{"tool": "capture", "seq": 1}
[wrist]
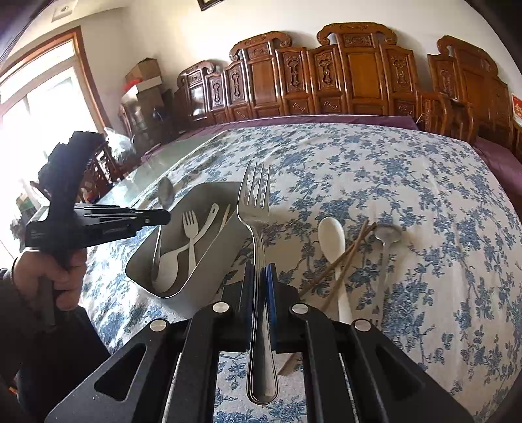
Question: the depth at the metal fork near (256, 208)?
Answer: 175 mm

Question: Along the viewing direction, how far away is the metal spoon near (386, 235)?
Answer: 229 mm

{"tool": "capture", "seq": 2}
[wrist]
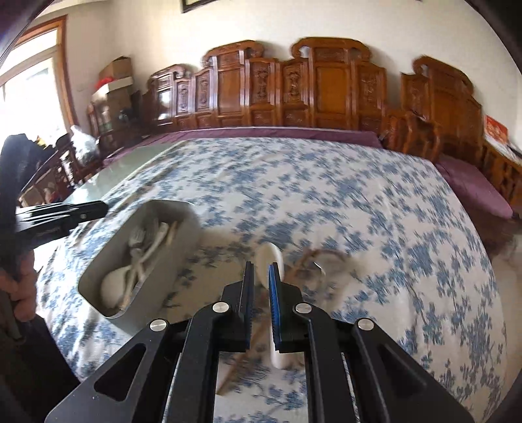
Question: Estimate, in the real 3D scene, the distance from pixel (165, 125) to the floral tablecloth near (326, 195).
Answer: 1770 mm

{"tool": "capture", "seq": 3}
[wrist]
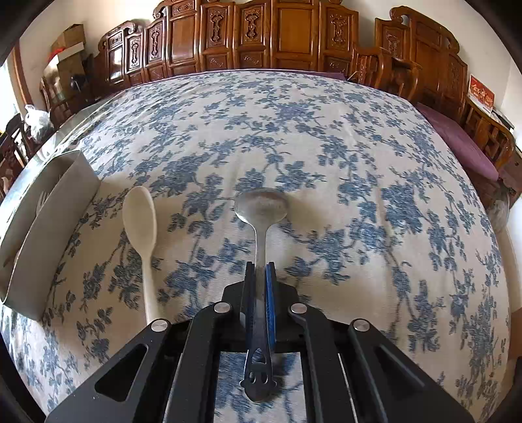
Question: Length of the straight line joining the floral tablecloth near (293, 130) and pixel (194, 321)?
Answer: 239 mm

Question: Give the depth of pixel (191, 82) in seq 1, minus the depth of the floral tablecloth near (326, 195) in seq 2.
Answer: 1121 mm

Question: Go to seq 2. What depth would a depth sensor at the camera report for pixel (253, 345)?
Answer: 180 mm

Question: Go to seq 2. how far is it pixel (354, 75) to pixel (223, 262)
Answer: 1286 mm

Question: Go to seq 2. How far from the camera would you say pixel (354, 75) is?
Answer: 887 mm

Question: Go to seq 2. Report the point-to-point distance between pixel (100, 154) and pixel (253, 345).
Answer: 1965 mm

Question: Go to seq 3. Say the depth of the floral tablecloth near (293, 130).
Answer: 237 mm

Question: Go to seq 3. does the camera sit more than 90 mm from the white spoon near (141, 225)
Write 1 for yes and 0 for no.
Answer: 1

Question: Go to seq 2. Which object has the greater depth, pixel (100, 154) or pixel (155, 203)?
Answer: pixel (100, 154)

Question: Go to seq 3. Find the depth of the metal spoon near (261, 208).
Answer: 161 mm

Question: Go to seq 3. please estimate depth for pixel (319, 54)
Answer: 782 mm

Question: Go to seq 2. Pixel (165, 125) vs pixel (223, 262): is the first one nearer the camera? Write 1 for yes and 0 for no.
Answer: 0

